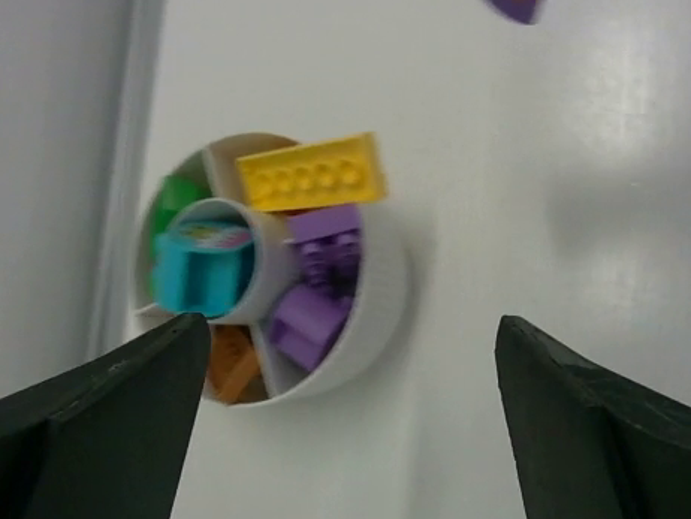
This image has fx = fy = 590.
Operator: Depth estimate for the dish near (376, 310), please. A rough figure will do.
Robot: 30 cm.
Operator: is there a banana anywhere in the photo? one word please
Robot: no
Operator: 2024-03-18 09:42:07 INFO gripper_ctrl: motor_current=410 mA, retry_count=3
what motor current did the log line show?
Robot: the motor current was 410 mA.
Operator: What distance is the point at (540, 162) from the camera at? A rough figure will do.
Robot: 35 cm.
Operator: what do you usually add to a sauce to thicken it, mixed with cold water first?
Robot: cornstarch
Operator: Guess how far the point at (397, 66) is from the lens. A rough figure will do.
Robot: 39 cm.
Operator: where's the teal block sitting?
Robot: it's in the small round middle section of the white container.
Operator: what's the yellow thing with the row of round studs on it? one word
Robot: brick
